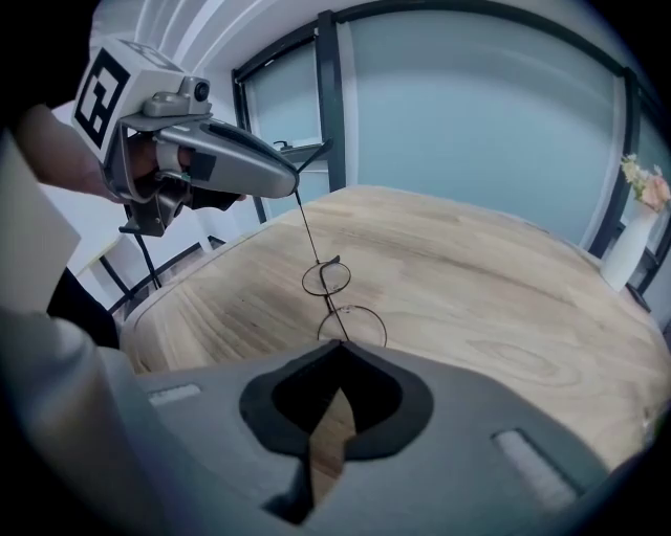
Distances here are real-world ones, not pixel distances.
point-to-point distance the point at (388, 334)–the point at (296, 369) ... 3.2 inches
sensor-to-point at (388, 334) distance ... 4.7 inches
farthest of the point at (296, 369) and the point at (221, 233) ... The point at (221, 233)
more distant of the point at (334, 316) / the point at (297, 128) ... The point at (297, 128)
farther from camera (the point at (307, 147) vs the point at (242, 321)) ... The point at (307, 147)
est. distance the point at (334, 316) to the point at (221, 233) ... 107.8 inches
